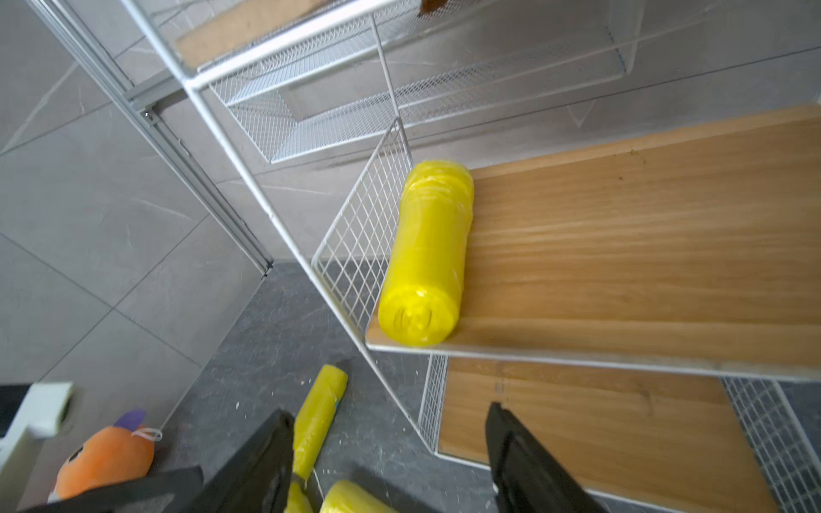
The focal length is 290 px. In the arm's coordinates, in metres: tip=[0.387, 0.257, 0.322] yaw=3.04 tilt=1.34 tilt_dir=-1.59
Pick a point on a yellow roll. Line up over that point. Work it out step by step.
Yellow roll: pixel (420, 302)
Going straight down, the gripper lands at: (439, 476)
Offset right in the image: about 0.007 m (as if seen from straight overhead; perspective puts the point's pixel left of the landing spot)
Offset up in the image: about 0.063 m
Image right, in the arm's axes = (cos(yaw), sin(yaw)) = (cos(3.04), sin(3.04)) = (-0.995, 0.101)
Image up, in the arm's axes = (-sin(yaw), cos(yaw)) = (-0.101, -0.995)
Move = offset right * image right + offset up * image up = 0.007 * (-0.995, 0.101) + 0.063 * (-0.101, -0.995) = (-0.013, -0.062) m
Target = tip + move = (0.387, 0.257) + (-0.013, -0.062) = (0.374, 0.195) m
Length of the move = sqrt((-0.013)^2 + (-0.062)^2) = 0.063 m
Already lined up (within 0.02 m)? 0.063 >= 0.02, so no
